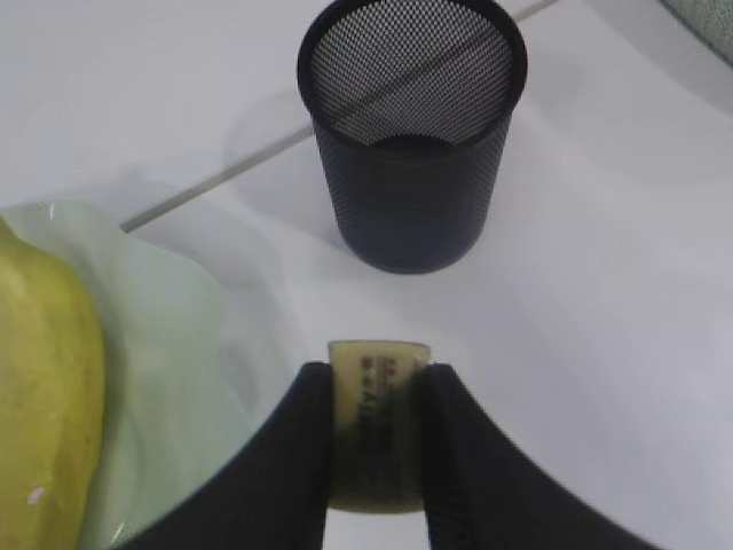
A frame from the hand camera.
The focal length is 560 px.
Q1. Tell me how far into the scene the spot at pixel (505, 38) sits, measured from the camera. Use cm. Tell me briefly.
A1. The estimated depth of the spot at pixel (505, 38) from the camera is 21.1 cm.

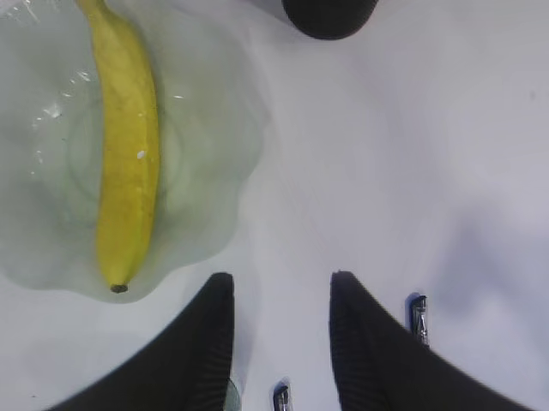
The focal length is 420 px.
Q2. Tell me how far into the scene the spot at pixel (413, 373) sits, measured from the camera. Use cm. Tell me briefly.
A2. The estimated depth of the spot at pixel (413, 373) from the camera is 7.1 cm.

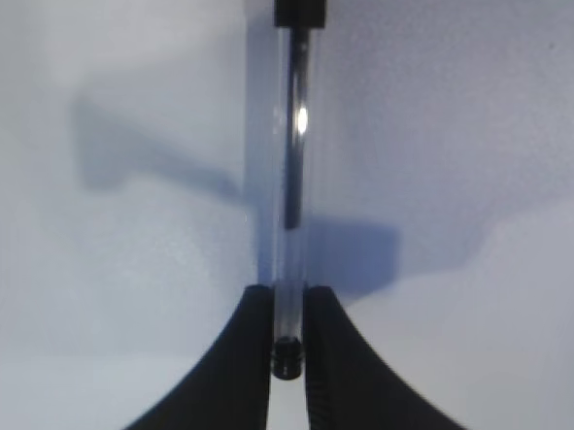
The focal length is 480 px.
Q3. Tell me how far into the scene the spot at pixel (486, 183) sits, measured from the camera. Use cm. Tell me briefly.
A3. The estimated depth of the spot at pixel (486, 183) from the camera is 11.9 cm.

